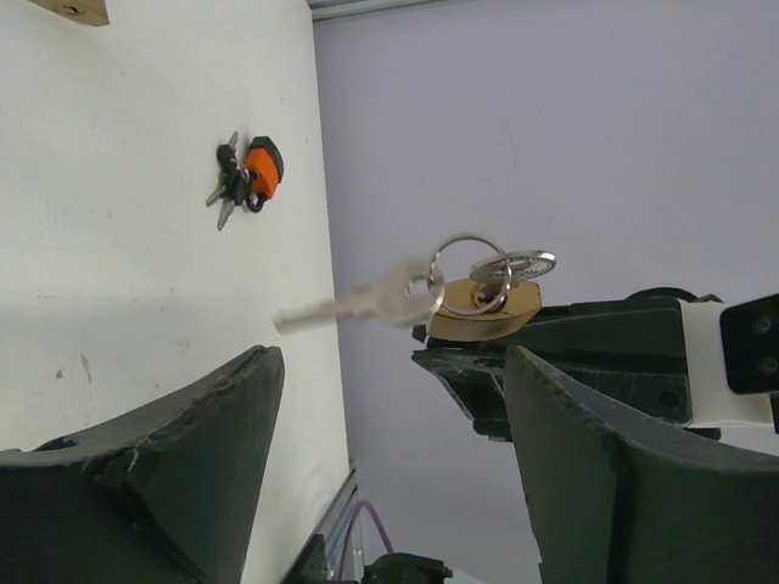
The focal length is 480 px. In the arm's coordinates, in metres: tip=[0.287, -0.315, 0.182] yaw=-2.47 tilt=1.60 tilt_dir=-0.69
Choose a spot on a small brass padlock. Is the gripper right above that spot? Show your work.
Small brass padlock: pixel (466, 295)
Spot straight below the gripper: (390, 354)
Error right in the picture: about -0.022 m, ignoring height (the point only appears right of the landing spot because of the viewpoint)
Error up in the picture: about -0.003 m
Picture right, in the arm's axes = (cos(yaw), sin(yaw)) = (cos(-2.47), sin(-2.47)) = (-0.783, -0.622)
Picture up, in the arm's axes = (-sin(yaw), cos(yaw)) = (0.622, -0.783)
Move = error right * picture right + error up * picture up = -0.022 * (-0.783, -0.622) + (-0.003) * (0.622, -0.783) = (0.015, 0.016) m
Goal = tip + move = (0.287, -0.315) + (0.015, 0.016) = (0.302, -0.299) m
Length of the move = sqrt(0.015^2 + 0.016^2) = 0.022 m
Lined up (within 0.02 m)? 0.022 >= 0.02, so no
